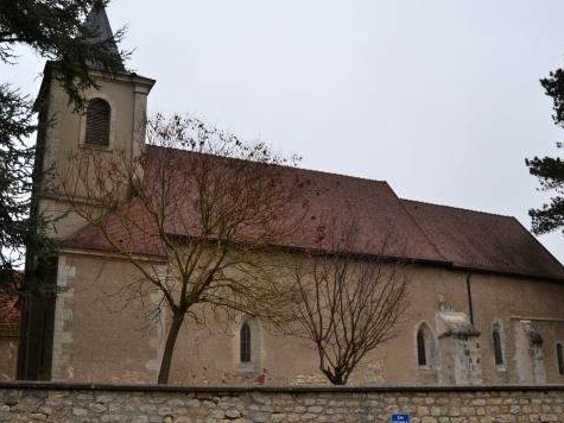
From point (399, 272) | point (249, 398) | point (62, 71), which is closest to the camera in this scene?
point (249, 398)

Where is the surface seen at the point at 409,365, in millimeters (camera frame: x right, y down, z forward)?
(3912, 4758, 20786)

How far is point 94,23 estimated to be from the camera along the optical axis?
20.2 metres

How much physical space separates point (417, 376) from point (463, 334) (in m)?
1.96

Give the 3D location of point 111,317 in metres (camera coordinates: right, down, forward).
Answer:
(-4.29, 2.67, 16.39)

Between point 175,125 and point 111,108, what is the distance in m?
4.46

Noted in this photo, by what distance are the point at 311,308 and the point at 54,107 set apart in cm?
939

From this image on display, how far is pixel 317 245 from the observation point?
734 inches

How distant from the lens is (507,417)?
1175 cm

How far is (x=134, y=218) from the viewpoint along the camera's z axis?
17754mm

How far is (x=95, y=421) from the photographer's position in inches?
382

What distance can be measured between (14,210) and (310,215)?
37.0 ft

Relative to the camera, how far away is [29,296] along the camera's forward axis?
1263cm

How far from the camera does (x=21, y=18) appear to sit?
1292 centimetres

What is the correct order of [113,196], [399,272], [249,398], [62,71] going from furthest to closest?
[399,272]
[113,196]
[62,71]
[249,398]

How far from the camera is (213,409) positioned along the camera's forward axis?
10329 millimetres

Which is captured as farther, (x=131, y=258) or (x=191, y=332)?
(x=191, y=332)

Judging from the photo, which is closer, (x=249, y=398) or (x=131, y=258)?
(x=249, y=398)

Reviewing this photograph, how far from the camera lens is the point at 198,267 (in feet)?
52.3

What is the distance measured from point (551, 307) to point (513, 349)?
3.02m

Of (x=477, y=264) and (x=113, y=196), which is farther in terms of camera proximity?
(x=477, y=264)

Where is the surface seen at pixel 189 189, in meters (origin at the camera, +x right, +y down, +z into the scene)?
(-2.40, -0.57, 17.12)

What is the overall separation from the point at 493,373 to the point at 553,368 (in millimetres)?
3343
